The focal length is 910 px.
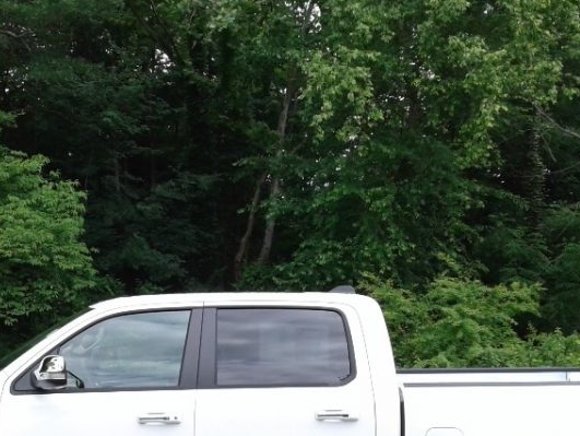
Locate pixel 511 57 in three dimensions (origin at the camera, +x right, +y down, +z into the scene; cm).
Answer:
(453, -329, 1914)

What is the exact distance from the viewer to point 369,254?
64.2 ft

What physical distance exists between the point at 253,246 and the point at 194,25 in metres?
6.41

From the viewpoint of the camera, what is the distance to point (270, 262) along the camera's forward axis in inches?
976

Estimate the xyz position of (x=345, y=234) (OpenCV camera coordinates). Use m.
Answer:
(1.27, 0.38, 21.00)

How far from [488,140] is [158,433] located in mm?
16346

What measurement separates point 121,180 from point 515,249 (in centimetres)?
1049

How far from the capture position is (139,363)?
17.6ft

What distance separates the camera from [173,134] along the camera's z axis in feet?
85.2

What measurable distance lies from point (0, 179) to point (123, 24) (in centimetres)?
844

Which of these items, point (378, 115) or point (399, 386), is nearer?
point (399, 386)

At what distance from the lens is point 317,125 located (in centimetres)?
1910

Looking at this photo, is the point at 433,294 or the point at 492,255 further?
the point at 492,255

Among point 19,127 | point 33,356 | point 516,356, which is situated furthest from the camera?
point 19,127

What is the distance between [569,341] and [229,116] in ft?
45.1

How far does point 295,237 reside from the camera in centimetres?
2423

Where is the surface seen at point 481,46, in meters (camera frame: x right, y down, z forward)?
(3.73, -3.35, 18.25)

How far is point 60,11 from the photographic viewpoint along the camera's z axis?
2163cm

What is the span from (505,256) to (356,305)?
17.6 meters

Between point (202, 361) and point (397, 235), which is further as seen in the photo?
point (397, 235)

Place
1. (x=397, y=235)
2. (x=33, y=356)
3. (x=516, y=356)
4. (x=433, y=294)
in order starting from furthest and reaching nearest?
(x=397, y=235) > (x=433, y=294) > (x=516, y=356) > (x=33, y=356)

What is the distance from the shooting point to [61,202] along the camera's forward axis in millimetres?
18157

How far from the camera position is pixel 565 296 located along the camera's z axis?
21326 millimetres
